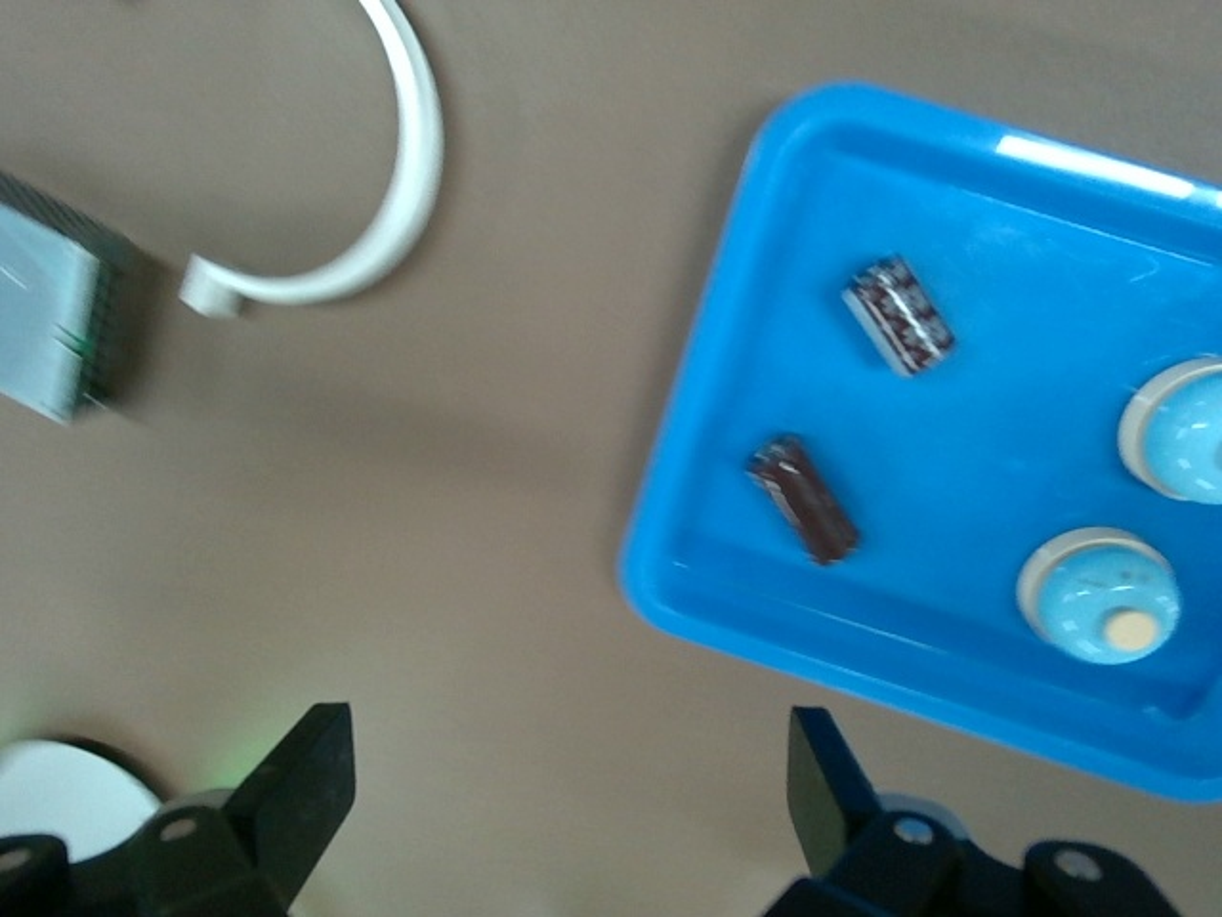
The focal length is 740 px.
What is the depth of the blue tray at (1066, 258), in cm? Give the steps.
Real size ≈ 26.4 cm
Edge pixels: (911, 709), (1085, 151)
Size in the image = √((1085 - 911)² + (709 - 151)²) = 584 px
Distance = focal length · real size / size in the image = 740 · 26.4 / 584 = 33.5 cm
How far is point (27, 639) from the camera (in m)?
0.49
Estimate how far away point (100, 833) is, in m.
0.48
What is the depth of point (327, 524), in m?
0.43
